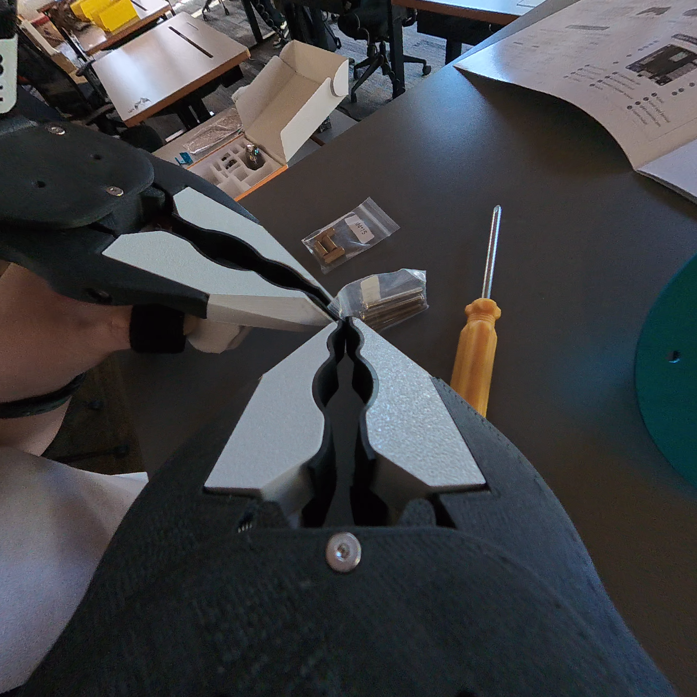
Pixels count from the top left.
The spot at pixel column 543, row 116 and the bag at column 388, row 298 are 208mm apart.
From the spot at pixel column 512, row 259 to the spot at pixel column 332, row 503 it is 170mm.
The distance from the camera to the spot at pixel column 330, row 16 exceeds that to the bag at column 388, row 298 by 3178mm.
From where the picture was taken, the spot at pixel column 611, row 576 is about 109mm away.
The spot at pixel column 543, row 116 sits 222mm from the camera.
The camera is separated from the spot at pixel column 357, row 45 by 2996mm.
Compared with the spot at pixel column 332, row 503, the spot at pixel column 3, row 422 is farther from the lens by 32mm.
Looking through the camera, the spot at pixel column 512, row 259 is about 176mm away.
